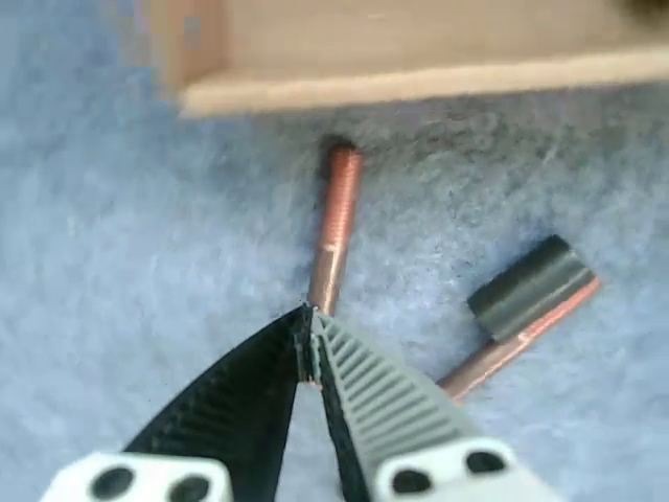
[request] Depth estimate for pixel (260,471), please. Report lengths in cm.
[reply] 8.6 cm
[request] Depth estimate for pixel (60,228), please. Report lengths in cm.
[reply] 14.9 cm
[request] Depth estimate for pixel (172,263), please. Report lengths in cm.
[reply] 15.3 cm
[request] Depth estimate for pixel (307,187), please. Report lengths in cm.
[reply] 14.1 cm
[request] Depth estimate for pixel (442,132), please. Report lengths in cm.
[reply] 13.3 cm
[request] Depth estimate for pixel (433,196), please. Report lengths in cm.
[reply] 14.1 cm
[request] Estimate how far from the lens pixel (496,311) is. Report lengths in cm.
[reply] 14.4 cm
[request] Estimate the true distance between pixel (60,228) and pixel (260,471). Report lengths in cm.
[reply] 10.7 cm
